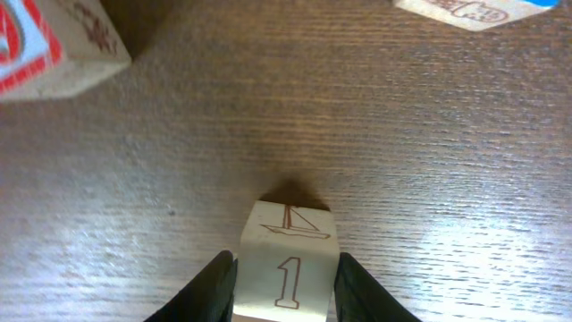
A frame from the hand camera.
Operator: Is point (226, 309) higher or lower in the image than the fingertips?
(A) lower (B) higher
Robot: (A) lower
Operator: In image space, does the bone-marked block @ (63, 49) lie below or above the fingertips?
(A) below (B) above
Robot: (B) above
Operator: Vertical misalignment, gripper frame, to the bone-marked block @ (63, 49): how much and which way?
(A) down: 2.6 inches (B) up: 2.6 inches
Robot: (B) up: 2.6 inches
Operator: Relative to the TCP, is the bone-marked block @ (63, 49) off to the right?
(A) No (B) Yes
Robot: (A) No
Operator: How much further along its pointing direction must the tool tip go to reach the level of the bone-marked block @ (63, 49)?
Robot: 0.4 inches
